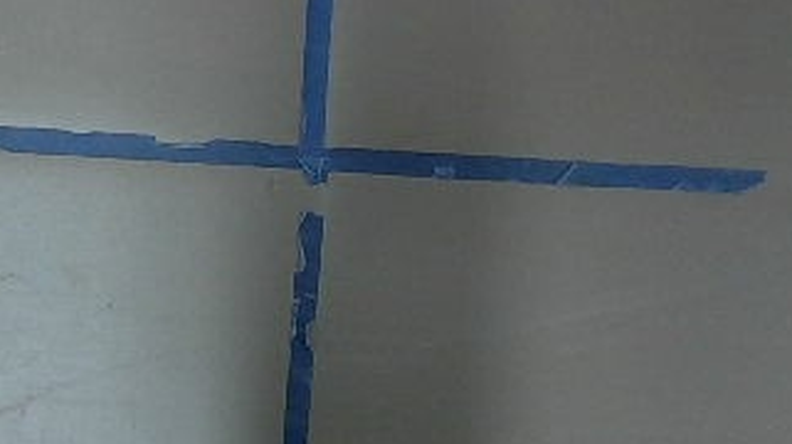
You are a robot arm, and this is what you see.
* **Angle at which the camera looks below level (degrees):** 78
